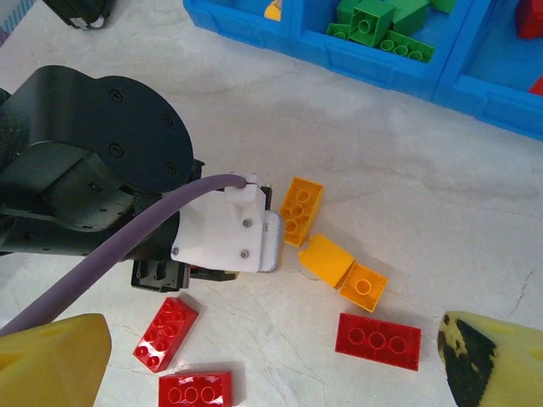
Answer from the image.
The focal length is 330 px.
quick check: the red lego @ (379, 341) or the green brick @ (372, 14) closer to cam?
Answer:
red lego
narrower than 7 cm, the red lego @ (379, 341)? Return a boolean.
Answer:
true
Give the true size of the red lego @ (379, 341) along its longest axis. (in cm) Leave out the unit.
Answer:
6.3
